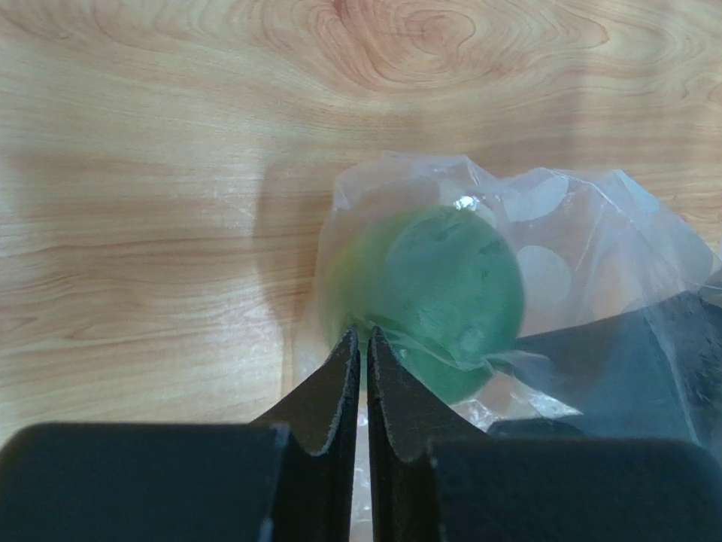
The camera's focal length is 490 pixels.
depth at the surface at column 597, row 339 (inches): 8.5
the surface at column 114, row 38-the surface at column 83, row 368 closer to camera: surface at column 114, row 38
the surface at column 356, row 355 depth (from camera) (inches): 4.7
camera-to-surface at column 311, row 51 distance (inches): 6.5
distance camera to the surface at column 342, row 345 (inches): 5.0
the surface at column 65, row 303 depth (from camera) (inches): 5.8
point-to-point distance the surface at column 356, row 355–the surface at column 597, row 339 (inches): 5.7
